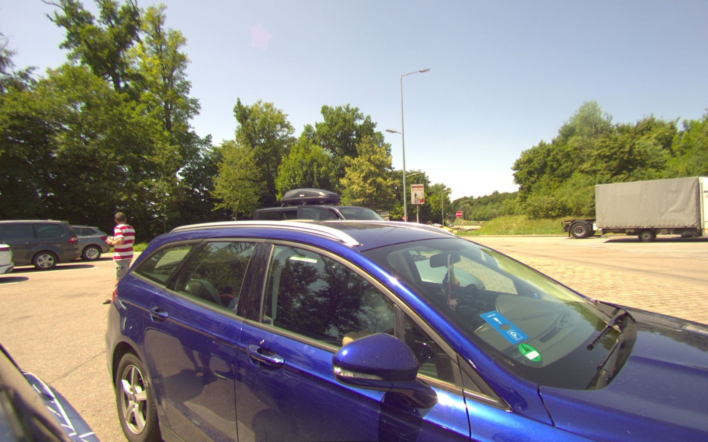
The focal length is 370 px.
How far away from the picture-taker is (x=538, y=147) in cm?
4794

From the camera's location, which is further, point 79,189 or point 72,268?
point 79,189

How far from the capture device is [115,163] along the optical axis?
80.9 ft

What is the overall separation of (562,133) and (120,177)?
167 feet

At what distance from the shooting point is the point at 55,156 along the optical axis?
24.8m

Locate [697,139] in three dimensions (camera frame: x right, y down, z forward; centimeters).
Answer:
(3183, -709, 3355)

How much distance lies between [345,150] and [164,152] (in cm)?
5180

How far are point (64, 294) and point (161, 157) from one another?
1982 centimetres

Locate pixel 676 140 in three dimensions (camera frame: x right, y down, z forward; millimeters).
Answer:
(32939, -7702, 36892)

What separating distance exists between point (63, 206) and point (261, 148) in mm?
24908

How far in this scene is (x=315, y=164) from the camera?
116 ft

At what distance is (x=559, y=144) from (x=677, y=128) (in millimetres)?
12042

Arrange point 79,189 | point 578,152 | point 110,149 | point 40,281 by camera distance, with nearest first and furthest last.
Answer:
point 40,281 < point 79,189 < point 110,149 < point 578,152

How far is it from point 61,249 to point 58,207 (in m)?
14.9

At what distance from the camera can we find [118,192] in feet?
81.4

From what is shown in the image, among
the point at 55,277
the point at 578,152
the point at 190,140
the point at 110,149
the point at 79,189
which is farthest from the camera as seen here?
the point at 578,152

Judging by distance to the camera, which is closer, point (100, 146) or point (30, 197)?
point (30, 197)

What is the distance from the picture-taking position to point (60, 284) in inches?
378

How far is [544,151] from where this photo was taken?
4727 cm

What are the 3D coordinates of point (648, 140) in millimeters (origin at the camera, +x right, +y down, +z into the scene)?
(30042, -7699, 36823)

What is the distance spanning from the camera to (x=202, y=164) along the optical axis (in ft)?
128

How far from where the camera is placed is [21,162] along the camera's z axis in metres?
22.0

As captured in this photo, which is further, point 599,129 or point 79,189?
point 599,129
